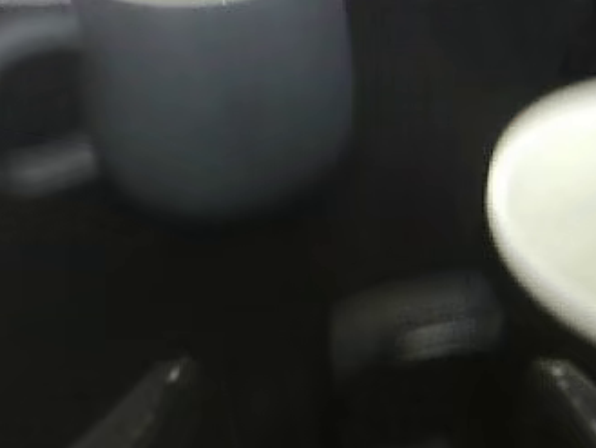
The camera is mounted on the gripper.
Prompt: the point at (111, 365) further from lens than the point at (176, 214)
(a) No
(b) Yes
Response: (a) No

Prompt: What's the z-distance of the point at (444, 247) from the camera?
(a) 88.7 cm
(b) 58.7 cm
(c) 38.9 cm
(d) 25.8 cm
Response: (d) 25.8 cm

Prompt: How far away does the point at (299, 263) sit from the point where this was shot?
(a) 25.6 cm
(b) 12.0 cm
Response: (a) 25.6 cm

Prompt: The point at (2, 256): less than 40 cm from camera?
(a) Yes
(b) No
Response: (a) Yes

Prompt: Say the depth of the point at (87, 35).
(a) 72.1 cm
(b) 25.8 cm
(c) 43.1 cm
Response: (b) 25.8 cm

